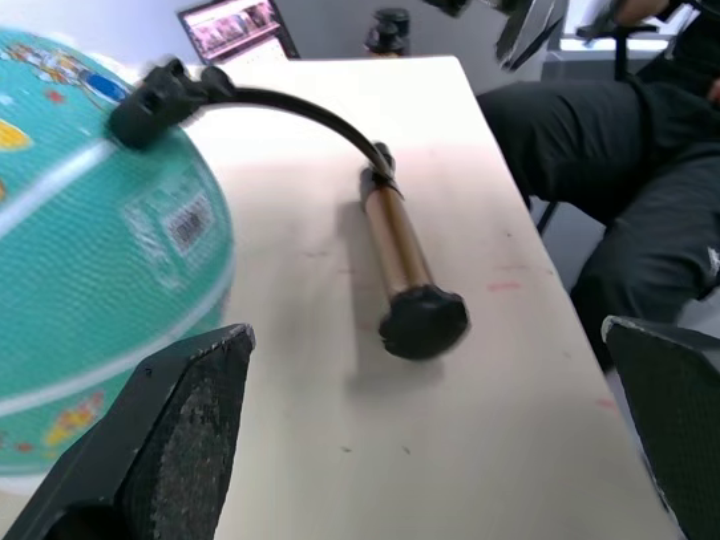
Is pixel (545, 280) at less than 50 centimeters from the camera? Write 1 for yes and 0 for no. 1
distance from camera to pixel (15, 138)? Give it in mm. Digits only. 150
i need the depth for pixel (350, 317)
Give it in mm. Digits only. 310
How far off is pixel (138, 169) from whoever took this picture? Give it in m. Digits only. 0.174
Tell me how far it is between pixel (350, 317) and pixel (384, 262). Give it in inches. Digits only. 1.7
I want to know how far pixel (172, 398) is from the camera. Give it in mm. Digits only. 67
